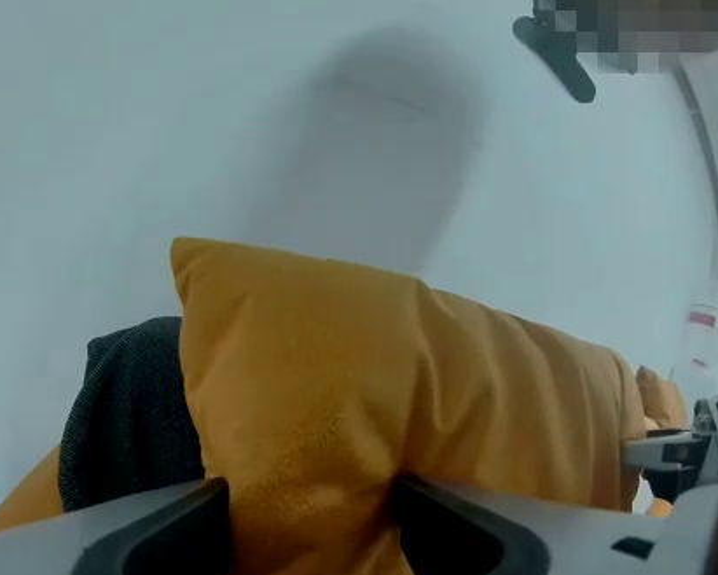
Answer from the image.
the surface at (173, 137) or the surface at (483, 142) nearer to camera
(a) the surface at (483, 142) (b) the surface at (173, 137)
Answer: b
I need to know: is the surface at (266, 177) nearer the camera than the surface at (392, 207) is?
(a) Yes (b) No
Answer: a
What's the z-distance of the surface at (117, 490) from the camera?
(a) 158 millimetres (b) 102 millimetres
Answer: b
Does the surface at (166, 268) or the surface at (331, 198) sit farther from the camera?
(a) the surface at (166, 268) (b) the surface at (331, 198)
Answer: b
